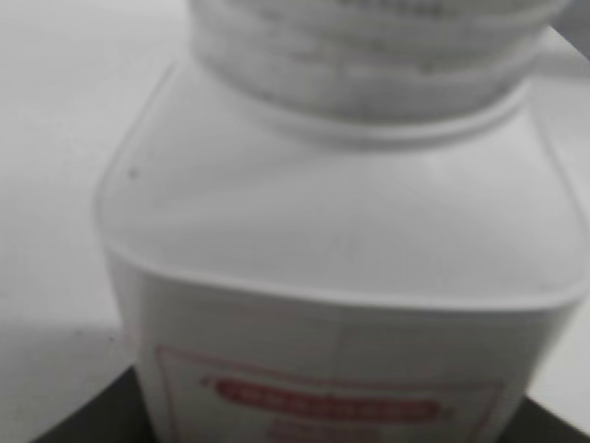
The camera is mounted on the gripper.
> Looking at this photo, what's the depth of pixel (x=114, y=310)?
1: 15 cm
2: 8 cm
1
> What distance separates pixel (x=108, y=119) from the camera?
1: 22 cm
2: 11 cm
1
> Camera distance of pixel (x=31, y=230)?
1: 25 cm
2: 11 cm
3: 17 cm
3
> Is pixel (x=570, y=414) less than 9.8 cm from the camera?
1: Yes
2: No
2
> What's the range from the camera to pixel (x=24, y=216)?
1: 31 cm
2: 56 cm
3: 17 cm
3
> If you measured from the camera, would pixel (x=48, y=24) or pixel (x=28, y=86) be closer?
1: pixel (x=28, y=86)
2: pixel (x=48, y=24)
1
